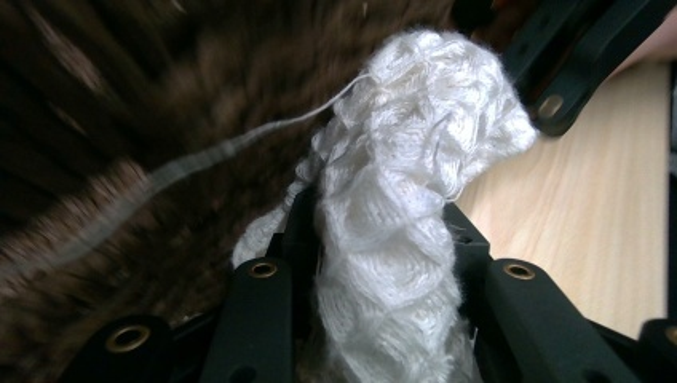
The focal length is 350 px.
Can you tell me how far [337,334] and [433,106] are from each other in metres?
0.054

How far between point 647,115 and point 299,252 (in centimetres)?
22.0

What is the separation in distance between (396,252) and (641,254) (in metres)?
0.149

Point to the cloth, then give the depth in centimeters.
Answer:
(398, 200), 6.8 centimeters

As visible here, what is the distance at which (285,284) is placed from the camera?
6.7cm

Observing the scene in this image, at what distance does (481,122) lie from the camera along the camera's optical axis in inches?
3.47

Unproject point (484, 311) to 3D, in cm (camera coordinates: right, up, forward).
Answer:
(3.0, -2.5, 7.2)

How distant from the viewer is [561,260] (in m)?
0.147

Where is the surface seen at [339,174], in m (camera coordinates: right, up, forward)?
(0.000, 0.004, 0.077)

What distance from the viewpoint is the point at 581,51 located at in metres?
0.104

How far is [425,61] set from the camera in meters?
0.084

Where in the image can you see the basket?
(160, 94)

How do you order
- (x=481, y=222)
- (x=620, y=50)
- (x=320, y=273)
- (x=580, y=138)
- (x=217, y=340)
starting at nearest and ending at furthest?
(x=217, y=340)
(x=320, y=273)
(x=620, y=50)
(x=481, y=222)
(x=580, y=138)

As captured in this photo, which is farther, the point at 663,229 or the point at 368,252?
the point at 663,229

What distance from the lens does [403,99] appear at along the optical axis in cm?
8.0

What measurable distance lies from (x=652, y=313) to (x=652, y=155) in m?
0.086

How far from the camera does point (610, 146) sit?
0.587ft

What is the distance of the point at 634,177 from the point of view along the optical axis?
170 mm

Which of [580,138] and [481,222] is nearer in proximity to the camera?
[481,222]
